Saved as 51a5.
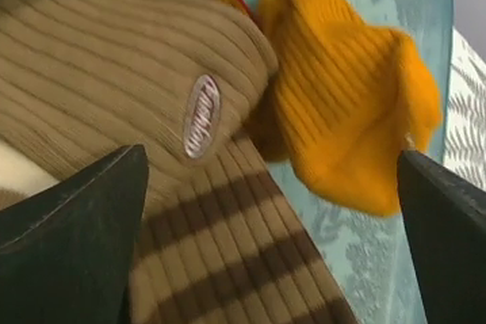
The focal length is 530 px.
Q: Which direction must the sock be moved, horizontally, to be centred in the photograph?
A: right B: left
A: B
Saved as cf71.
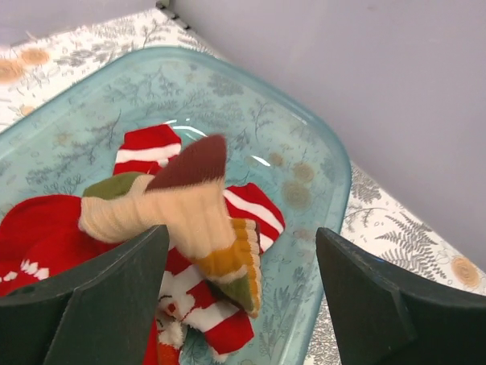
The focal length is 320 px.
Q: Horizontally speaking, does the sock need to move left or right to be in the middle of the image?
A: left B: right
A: B
